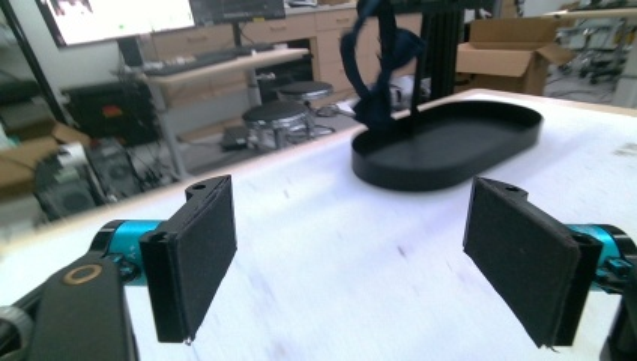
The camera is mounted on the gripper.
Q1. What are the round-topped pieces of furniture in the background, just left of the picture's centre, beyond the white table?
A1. Stools

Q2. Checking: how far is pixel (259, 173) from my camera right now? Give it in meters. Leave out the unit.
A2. 0.43

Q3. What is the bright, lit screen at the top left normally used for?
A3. Displaying images or information

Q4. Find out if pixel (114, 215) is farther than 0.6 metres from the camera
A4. No.

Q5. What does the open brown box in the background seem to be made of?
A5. Cardboard

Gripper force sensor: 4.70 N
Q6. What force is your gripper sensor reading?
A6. My gripper force sensor reads 4.70 N.

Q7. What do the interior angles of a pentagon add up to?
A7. 540 degrees

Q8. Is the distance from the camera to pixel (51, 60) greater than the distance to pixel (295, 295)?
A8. Yes.

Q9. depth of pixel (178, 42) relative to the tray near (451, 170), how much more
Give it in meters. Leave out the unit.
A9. 1.86

